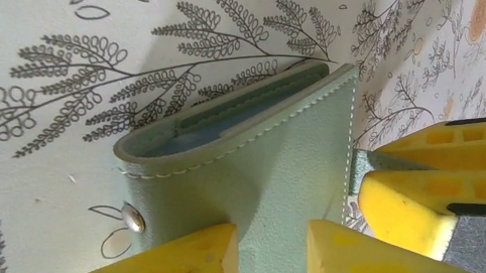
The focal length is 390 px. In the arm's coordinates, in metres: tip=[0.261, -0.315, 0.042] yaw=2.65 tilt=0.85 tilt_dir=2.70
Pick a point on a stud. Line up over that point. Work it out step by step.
Stud: at (133, 220)
Going straight down, the gripper lands at: (250, 226)
Gap right in the image ≈ -0.024 m
Gap up in the image ≈ 0.012 m
Image right, in the arm's axes = (cos(yaw), sin(yaw)) = (cos(2.65), sin(2.65)) = (-0.882, 0.472)
Image up, in the arm's axes = (-sin(yaw), cos(yaw)) = (-0.472, -0.882)
Move = gap right * image right + gap up * image up = -0.024 * (-0.882, 0.472) + 0.012 * (-0.472, -0.882) = (0.016, -0.022) m
Target = tip + move = (0.261, -0.315) + (0.016, -0.022) = (0.277, -0.337) m
Distance to move = sqrt(0.016^2 + (-0.022)^2) = 0.027 m
Already lined up (within 0.02 m)? 0.027 >= 0.02, so no
